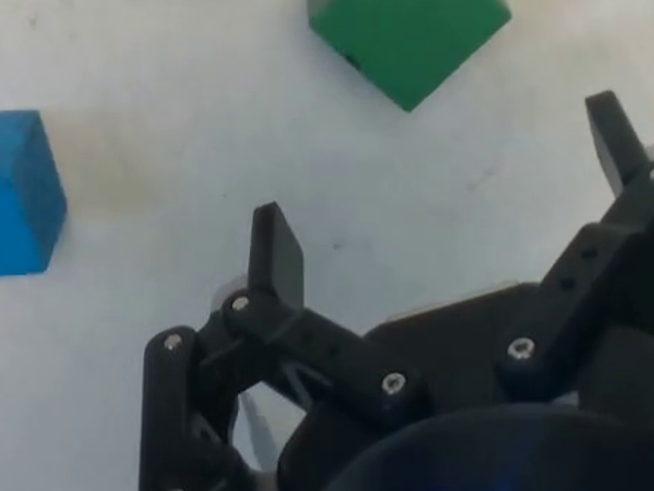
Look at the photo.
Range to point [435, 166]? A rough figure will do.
16 inches.
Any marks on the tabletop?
The pale surface has a few faint smudges and small dark specks.
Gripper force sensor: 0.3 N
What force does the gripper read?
0.3 N
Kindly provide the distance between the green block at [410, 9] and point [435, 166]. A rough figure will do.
4 inches.
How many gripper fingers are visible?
Two fingers
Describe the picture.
A black robot gripper is open above a whitish surface, with a green block and a blue block partly in view.
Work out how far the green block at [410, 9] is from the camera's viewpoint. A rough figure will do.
12 inches.
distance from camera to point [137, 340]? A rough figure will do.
18 inches.
